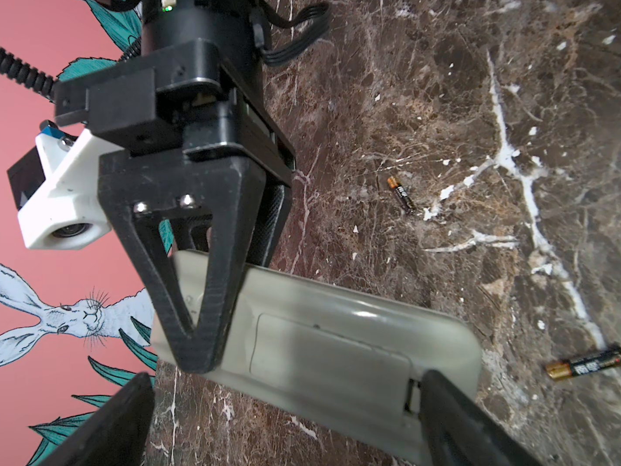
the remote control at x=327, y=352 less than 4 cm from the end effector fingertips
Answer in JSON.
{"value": true}
